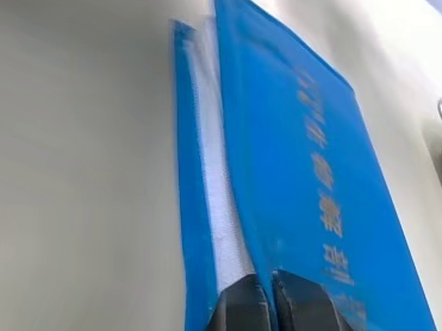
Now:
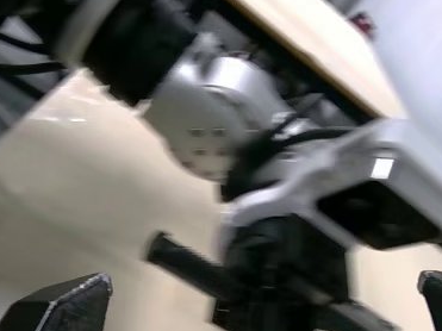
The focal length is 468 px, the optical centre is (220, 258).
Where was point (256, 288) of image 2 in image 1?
out of view
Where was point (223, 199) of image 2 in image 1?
out of view
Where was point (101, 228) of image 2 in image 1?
out of view
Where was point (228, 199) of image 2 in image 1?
out of view
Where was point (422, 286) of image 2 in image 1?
on the gripper
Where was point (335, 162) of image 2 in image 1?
out of view
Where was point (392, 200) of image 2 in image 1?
out of view
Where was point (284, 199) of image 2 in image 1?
out of view
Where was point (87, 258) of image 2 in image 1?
out of view
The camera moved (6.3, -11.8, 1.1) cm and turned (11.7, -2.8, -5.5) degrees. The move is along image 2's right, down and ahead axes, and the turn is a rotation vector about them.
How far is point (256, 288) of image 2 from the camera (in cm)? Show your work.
Same point in image 1: out of view, so can't triangulate
Depth ≈ 18.7 cm
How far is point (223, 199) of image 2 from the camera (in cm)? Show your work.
Same point in image 1: out of view, so can't triangulate
Depth ≈ 25.0 cm
